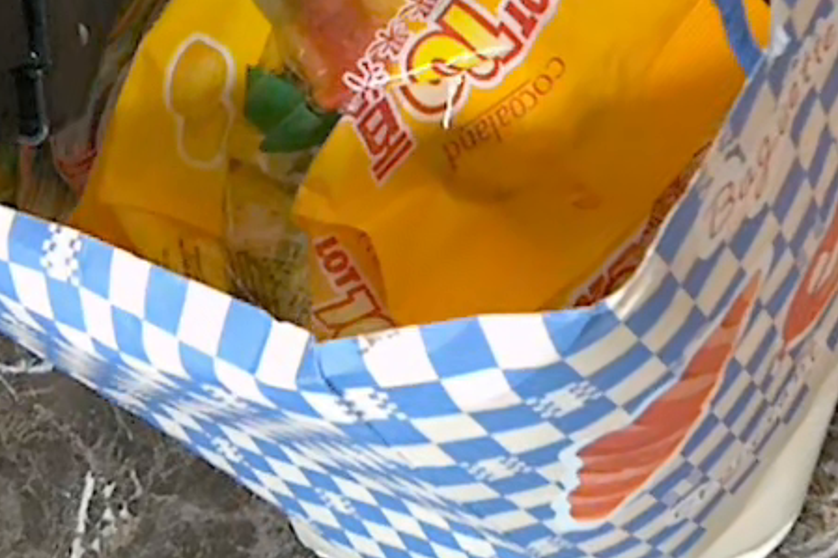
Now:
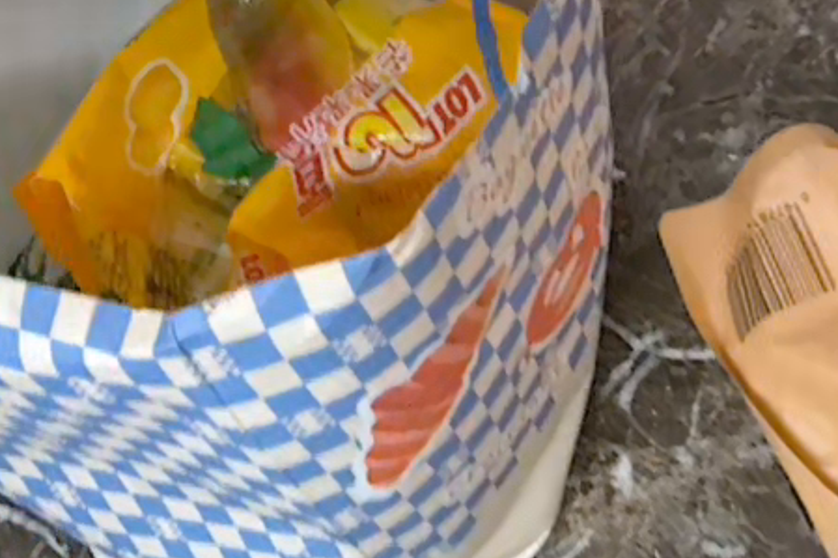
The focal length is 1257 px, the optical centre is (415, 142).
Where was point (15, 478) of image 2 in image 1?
[171, 422]
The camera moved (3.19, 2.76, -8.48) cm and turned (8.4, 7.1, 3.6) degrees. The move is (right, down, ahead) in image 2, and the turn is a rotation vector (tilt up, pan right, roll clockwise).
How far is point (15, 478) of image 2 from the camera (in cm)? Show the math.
Match in image 1: (171, 422)
Lens distortion: small, but non-square pixels can throw off triangulation
Depth by eye ≈ 43.4 cm
